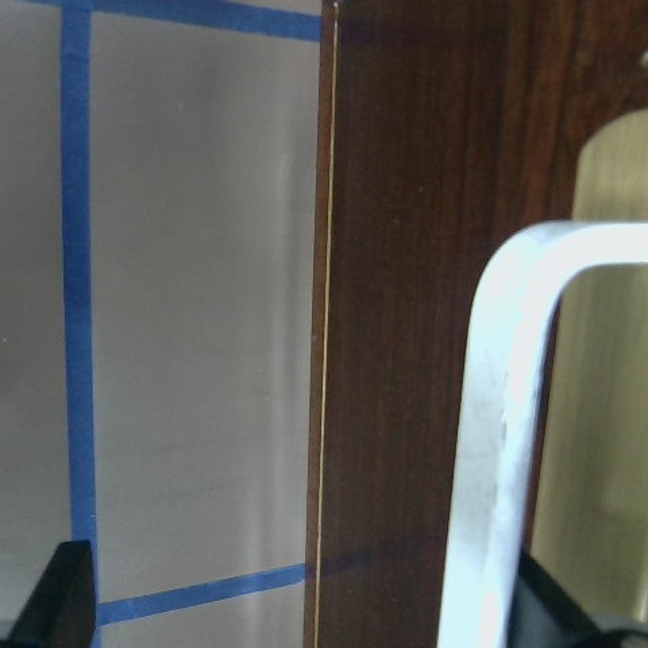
### In this image, how far are the gripper's fingertips from the drawer near [402, 296]? Answer in a sentence.
The drawer near [402, 296] is 10.2 centimetres away.

